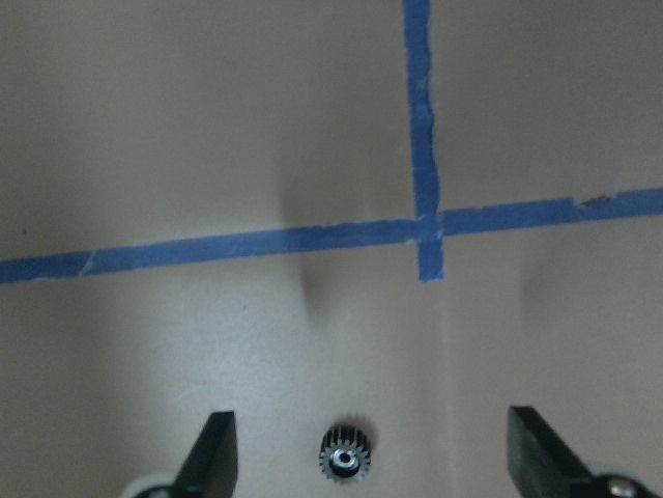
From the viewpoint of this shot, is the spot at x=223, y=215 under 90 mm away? no
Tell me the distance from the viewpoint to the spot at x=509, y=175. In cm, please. About 18.2 cm.
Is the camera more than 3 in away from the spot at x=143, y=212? yes
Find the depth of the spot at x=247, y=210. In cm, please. I'd estimate 18.9 cm.
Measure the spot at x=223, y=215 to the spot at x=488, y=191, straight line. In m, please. Approximately 0.104 m.
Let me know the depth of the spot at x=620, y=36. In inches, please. Estimated at 6.7 in.
